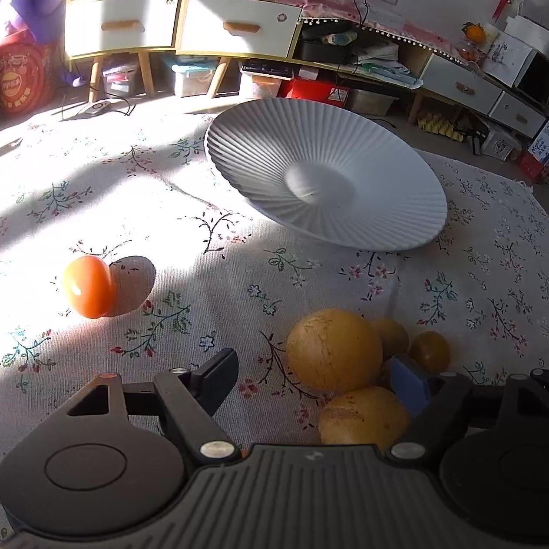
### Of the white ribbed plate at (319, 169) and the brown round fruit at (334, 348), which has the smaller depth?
It's the brown round fruit.

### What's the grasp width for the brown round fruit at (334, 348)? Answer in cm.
I'd estimate 4.7 centimeters.

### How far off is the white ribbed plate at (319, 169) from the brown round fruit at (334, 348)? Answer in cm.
approx 19.3 centimeters

